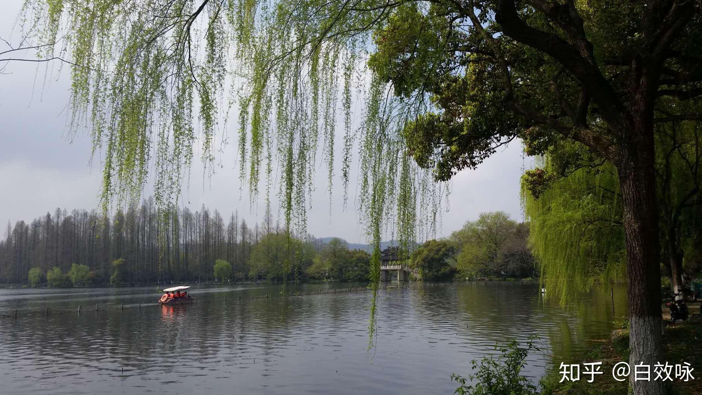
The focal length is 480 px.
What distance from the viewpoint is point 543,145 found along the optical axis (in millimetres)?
9986

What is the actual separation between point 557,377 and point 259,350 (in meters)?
13.1

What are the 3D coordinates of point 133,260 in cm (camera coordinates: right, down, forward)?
(-3063, 889, 6751)

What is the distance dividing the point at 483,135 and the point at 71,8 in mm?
6816

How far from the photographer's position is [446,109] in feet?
30.7

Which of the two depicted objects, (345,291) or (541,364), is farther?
(345,291)

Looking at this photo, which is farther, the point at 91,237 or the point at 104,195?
the point at 91,237

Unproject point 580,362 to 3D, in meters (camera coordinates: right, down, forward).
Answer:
(5.49, 3.96, 11.57)

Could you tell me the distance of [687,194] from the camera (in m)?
14.1

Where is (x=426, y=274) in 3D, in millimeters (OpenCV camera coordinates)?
(12028, 12290, 76588)

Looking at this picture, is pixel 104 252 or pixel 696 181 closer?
pixel 696 181

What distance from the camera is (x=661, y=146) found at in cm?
1366

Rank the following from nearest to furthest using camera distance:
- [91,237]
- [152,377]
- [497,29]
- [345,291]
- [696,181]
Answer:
[497,29]
[696,181]
[152,377]
[345,291]
[91,237]

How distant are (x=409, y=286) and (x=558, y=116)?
61415 millimetres

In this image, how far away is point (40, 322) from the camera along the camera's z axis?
31997 millimetres

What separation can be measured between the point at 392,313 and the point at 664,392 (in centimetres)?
2760

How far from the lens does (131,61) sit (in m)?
3.85

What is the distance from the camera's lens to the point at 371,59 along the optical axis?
5.33 metres

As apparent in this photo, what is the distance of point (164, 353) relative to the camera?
20856 millimetres

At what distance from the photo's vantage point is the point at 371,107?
4.69 metres

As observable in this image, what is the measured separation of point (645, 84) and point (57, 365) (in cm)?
2116

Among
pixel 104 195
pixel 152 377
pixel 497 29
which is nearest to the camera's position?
pixel 104 195

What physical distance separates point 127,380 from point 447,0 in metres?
15.9
